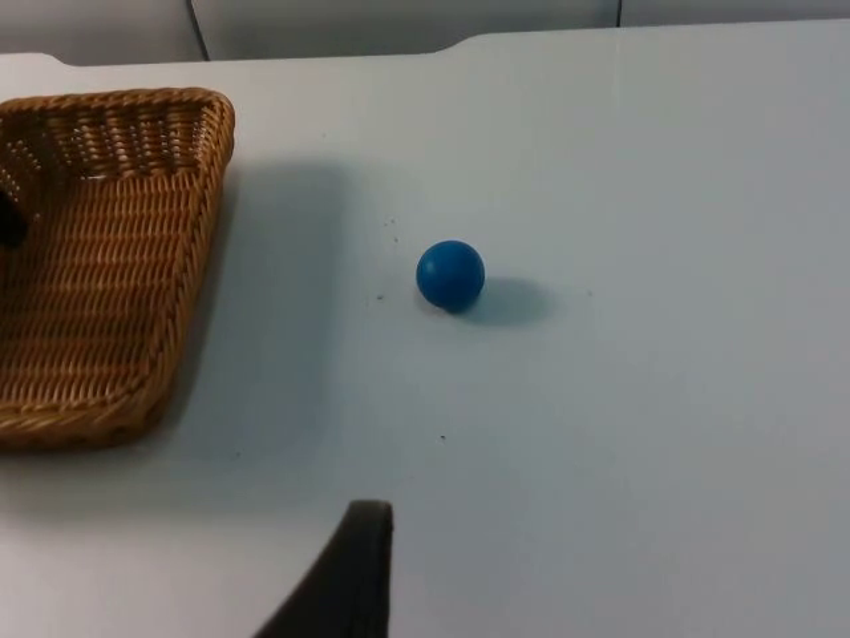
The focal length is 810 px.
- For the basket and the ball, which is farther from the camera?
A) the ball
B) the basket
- B
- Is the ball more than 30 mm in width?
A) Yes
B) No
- A
